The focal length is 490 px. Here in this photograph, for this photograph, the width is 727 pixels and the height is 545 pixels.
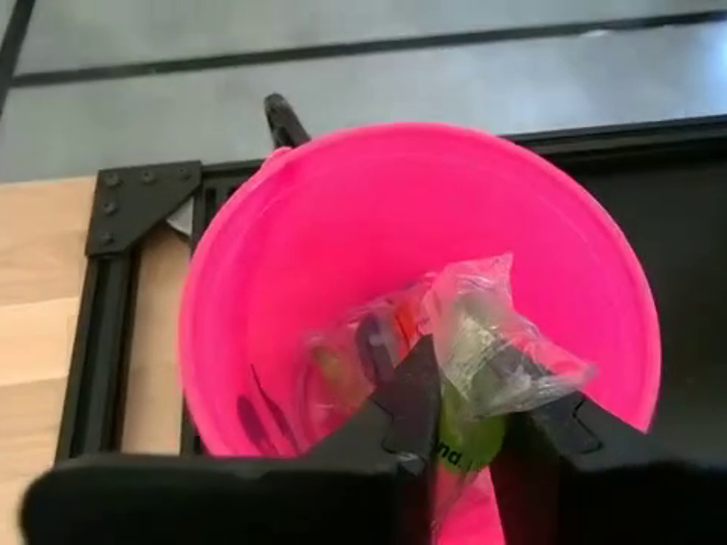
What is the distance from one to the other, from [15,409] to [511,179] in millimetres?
258

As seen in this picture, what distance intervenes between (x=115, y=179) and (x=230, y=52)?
155.3 cm

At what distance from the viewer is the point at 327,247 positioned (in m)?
0.202

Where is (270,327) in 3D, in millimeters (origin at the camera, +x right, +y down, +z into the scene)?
(-37, 22, 198)

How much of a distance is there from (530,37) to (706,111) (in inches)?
24.94

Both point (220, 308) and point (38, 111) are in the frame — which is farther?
point (38, 111)

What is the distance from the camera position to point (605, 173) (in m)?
0.316

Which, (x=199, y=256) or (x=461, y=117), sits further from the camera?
(x=461, y=117)

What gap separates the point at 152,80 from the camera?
5.240 feet

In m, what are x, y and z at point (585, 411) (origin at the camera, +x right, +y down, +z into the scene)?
(0.031, 0.020, 0.067)

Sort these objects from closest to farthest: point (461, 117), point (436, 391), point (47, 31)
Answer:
point (436, 391) < point (461, 117) < point (47, 31)

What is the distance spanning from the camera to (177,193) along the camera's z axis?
0.953 ft

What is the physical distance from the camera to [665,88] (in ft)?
5.130

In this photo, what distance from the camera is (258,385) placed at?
0.187 meters

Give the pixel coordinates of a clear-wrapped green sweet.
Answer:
[473,364]

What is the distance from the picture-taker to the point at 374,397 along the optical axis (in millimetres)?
75

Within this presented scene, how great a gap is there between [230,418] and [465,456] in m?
0.090

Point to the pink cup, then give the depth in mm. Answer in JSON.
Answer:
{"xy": [288, 273], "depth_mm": 196}

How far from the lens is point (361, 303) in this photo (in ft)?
0.763
